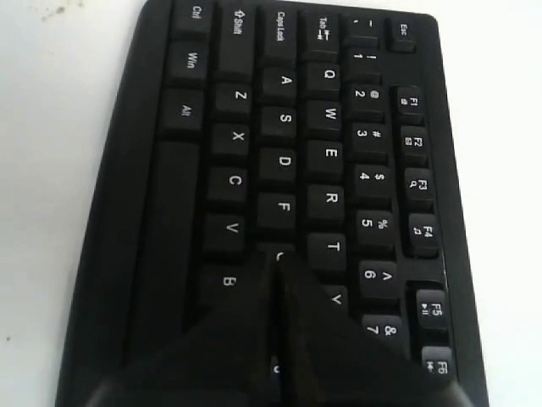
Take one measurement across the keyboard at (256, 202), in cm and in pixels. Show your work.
Actual size ≈ 14.5 cm
Endpoints: (93, 203), (459, 202)
Apparent size = sqrt((459 - 93)^2 + (203 - 202)^2) = 366 px
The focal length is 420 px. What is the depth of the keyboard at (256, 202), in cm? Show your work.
Distance from the camera = focal length * actual size / apparent size = 420 * 14.5 / 366 = 16.6 cm
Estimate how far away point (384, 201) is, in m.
0.166
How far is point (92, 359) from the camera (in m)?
0.139
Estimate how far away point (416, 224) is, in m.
0.162
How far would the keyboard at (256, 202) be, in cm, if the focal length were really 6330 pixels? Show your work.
Distance from the camera = focal length * actual size / apparent size = 6330 * 14.5 / 366 = 250.8 cm
